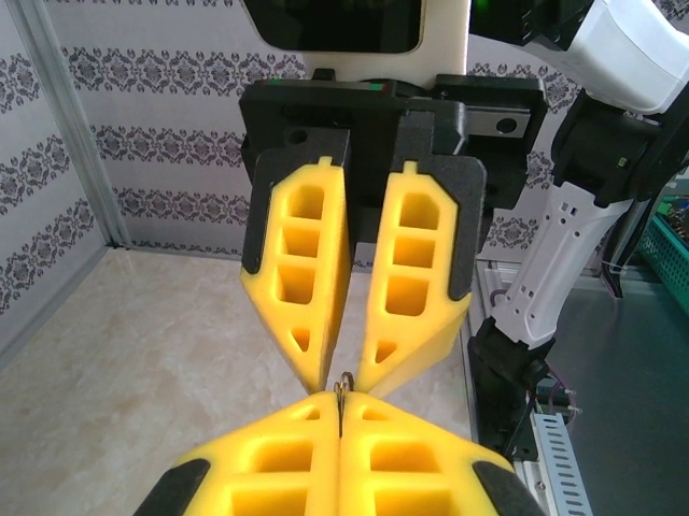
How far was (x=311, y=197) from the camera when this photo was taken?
0.408 ft

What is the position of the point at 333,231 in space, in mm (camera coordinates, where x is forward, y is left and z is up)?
(117, 1, 8)

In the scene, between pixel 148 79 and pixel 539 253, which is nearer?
pixel 539 253

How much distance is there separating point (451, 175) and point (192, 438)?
0.56 meters

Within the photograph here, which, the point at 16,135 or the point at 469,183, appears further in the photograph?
the point at 16,135

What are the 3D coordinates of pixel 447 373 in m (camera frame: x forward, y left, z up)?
(0.644, -0.167, -0.171)

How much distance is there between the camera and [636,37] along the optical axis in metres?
0.27

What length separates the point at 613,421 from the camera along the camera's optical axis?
1.904 feet

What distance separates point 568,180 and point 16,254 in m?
0.83

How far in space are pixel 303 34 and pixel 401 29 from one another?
0.03 metres

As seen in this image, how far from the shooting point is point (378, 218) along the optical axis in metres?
0.16

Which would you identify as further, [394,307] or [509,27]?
[509,27]

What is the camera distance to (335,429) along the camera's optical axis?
74 millimetres

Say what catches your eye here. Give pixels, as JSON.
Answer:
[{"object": "thin silvery keyring", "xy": [345, 385]}]

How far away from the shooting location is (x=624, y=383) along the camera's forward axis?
62.9 centimetres

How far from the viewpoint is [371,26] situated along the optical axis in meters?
0.11

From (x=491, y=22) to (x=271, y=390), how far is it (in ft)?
1.77

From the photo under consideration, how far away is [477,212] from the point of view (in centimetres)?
11.3
